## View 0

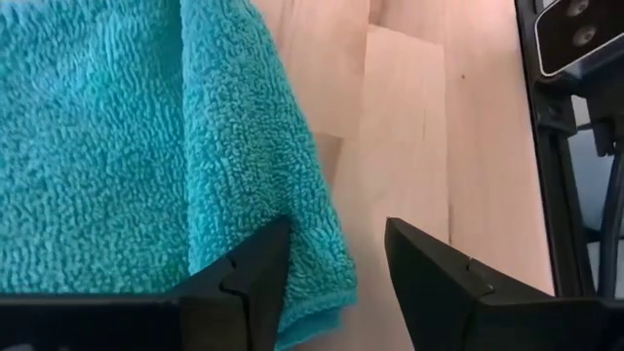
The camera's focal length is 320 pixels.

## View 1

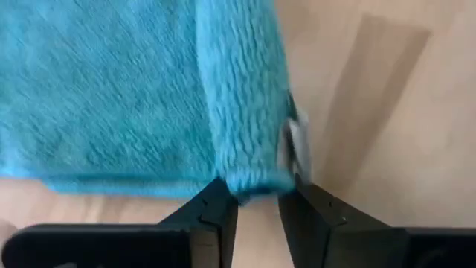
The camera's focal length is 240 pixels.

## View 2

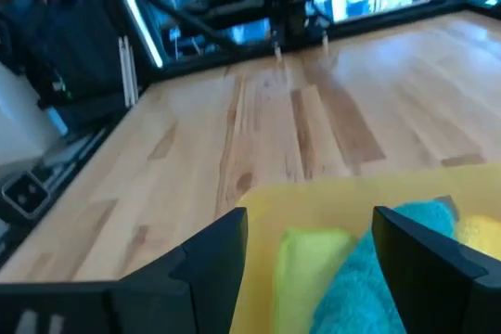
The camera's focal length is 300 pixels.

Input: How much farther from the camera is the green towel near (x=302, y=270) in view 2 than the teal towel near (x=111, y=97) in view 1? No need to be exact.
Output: 0.06 m
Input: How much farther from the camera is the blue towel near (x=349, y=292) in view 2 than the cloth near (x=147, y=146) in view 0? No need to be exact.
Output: 0.05 m
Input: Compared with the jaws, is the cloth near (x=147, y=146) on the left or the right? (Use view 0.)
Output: left
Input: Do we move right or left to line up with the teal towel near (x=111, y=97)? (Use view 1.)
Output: left
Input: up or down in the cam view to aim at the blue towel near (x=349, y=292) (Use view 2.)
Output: down
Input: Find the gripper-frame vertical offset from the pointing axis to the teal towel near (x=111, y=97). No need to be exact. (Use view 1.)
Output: up 0.03 m
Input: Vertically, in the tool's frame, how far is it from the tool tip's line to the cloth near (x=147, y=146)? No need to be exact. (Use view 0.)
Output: up 0.03 m
